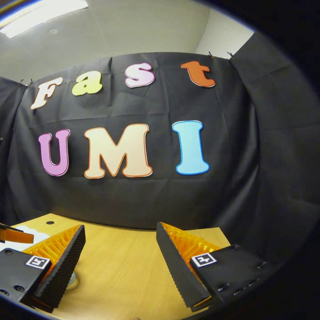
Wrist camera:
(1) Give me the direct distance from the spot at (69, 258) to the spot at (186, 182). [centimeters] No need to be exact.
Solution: 66 cm.
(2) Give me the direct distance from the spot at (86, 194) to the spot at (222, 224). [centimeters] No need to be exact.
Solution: 81 cm.
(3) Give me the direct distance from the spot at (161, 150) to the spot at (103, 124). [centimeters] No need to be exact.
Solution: 36 cm.
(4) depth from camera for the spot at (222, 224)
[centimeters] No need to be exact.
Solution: 71 cm.
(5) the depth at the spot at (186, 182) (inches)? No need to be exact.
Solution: 28 in.
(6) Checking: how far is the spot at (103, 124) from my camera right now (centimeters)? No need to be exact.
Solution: 71 cm.
